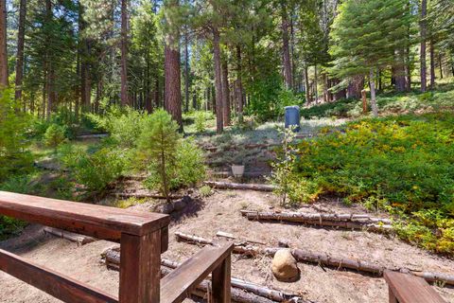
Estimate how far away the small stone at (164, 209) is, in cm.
478.9
